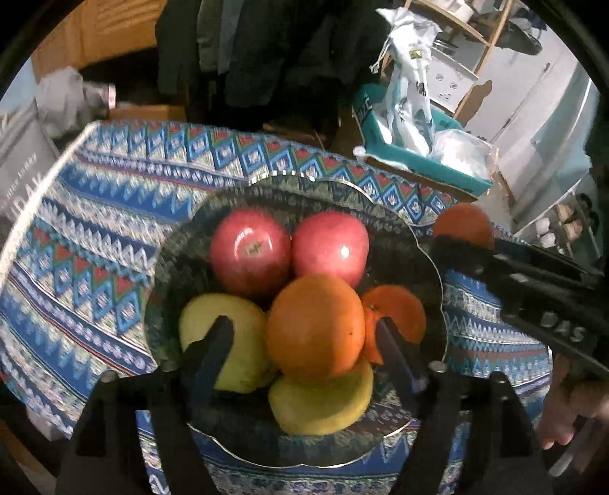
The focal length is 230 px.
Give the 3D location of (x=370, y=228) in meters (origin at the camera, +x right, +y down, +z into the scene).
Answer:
(0.067, -0.028, 0.223)

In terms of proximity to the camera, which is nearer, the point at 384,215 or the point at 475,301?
the point at 384,215

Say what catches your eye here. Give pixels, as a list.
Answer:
- glass bowl [383,211]

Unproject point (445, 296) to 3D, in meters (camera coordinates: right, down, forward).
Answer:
(0.150, 0.042, 0.211)

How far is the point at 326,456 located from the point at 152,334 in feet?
0.577

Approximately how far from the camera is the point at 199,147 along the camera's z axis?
0.815ft

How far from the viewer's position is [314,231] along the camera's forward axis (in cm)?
17.3

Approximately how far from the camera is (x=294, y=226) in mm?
238

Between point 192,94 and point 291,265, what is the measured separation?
639 mm

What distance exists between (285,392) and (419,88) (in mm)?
525

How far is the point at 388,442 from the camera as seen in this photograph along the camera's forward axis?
0.521 ft

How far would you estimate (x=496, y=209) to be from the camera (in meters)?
1.029

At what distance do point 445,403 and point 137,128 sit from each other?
41.8cm

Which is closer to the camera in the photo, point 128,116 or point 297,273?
point 297,273

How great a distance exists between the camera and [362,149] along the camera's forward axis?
15.93 inches

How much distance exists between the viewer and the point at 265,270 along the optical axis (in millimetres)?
168

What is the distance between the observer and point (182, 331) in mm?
140
